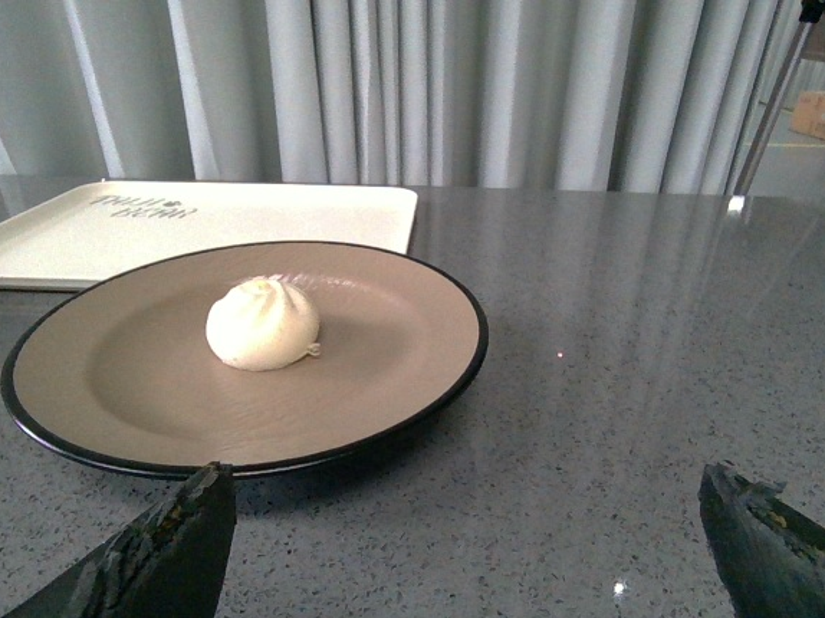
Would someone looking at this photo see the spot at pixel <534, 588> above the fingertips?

No

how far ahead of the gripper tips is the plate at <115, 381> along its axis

15.1 cm

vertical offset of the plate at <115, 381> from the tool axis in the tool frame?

Down by 7.8 cm

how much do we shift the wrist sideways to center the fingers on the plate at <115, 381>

Left by 14.8 cm

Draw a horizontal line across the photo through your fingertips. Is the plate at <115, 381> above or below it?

Above

